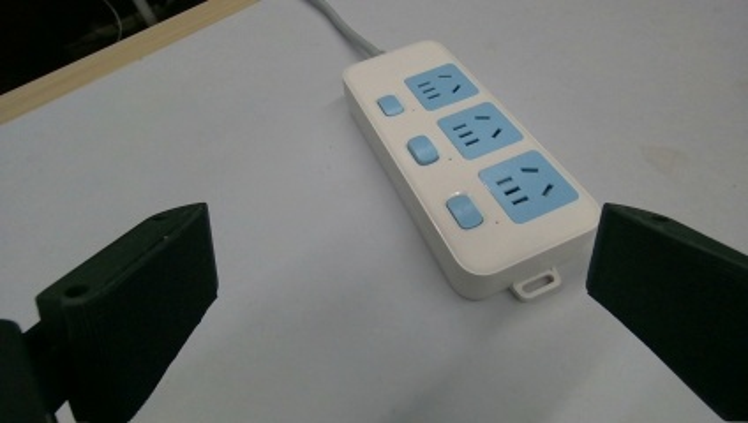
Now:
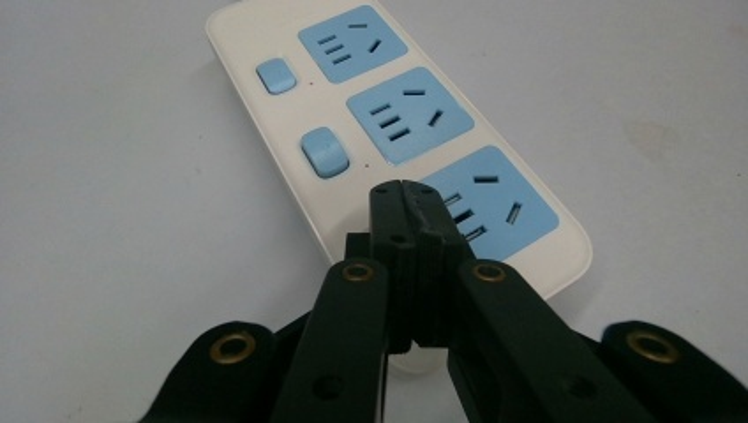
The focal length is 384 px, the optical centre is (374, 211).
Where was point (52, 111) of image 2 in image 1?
[234, 127]
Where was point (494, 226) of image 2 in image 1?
[534, 197]
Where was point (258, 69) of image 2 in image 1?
[378, 101]
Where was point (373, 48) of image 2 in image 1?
[455, 90]
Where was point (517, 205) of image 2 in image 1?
[550, 186]
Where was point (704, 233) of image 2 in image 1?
[702, 225]
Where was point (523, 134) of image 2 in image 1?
[561, 152]
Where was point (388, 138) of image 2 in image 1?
[465, 144]
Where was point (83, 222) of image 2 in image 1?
[255, 194]
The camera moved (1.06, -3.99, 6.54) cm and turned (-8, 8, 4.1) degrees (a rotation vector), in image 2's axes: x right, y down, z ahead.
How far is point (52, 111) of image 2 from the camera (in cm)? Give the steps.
Match in image 1: (234, 127)
Lens distortion: small
With the camera's turn undone = (234, 127) rotated by (8, -8, -4.1) degrees = (153, 74)
Parallax in x = 153 − 52 = 101 px
Pixels from centre = 153 − 374 = -221 px
Depth = (focal length × move right − pixels from centre × move ahead) / parallax = (384 × 1.06 − (-221) × 6.54) / 101 = (407.04 − (-1445.34)) / 101 = 1852.38 / 101 = 18.3 cm
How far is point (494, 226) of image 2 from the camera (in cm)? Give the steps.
Match in image 1: (534, 197)
Lens distortion: small
With the camera's turn undone = (534, 197) rotated by (8, -8, -4.1) degrees = (473, 135)
Parallax in y = 135 − 226 = -91 px
Pixels from centre = 135 − 211 = -76 px
Depth = (focal length × move down − pixels from centre × move ahead) / parallax = (384 × (-3.99) − (-76) × 6.54) / (-91) = (-1532.16 − (-497.04)) / (-91) = -1035.12 / (-91) = 11.4 cm
